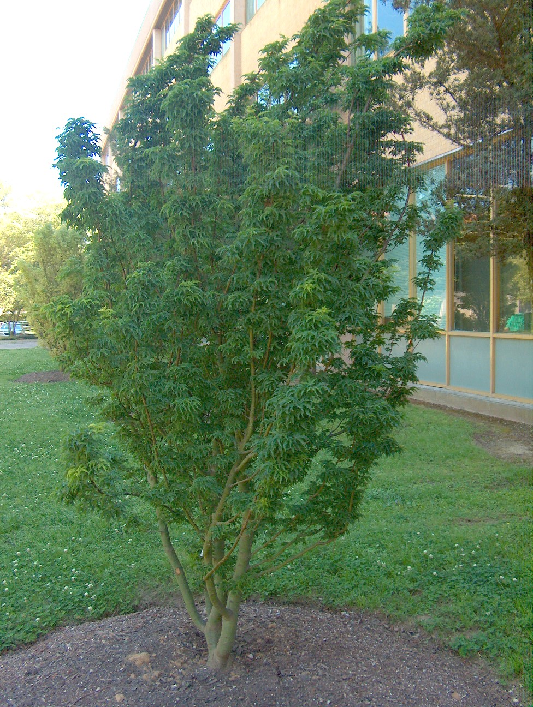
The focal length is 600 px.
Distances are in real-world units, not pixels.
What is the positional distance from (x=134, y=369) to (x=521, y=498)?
15.6ft

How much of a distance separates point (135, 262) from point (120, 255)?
140 millimetres

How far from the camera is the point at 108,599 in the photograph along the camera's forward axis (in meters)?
4.43

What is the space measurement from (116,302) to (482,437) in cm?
686

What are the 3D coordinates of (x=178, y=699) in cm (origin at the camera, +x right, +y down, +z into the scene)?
(-46, 181, 311)

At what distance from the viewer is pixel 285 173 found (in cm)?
273

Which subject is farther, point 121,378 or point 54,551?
point 54,551

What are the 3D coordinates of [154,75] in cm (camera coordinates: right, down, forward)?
(-70, -174, 371)

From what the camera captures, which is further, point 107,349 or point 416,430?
point 416,430

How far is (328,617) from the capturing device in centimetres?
407

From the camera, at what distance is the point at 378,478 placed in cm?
702

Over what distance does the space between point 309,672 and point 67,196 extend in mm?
2966

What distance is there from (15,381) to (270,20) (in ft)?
36.7

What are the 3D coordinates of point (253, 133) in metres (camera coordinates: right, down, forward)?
(-0.06, -1.07, 2.90)

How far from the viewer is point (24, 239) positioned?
36.2m

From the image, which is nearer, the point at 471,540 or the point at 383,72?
the point at 383,72

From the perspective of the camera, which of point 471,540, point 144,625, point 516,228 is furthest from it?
point 516,228

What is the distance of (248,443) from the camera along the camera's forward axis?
305cm

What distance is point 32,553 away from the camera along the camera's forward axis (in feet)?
17.2

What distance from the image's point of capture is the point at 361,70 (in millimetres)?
3318

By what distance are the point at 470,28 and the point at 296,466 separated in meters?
6.64

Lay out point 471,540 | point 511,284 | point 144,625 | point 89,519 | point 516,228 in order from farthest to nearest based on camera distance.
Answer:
point 511,284 > point 516,228 > point 89,519 > point 471,540 > point 144,625

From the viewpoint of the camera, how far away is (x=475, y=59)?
7.21m
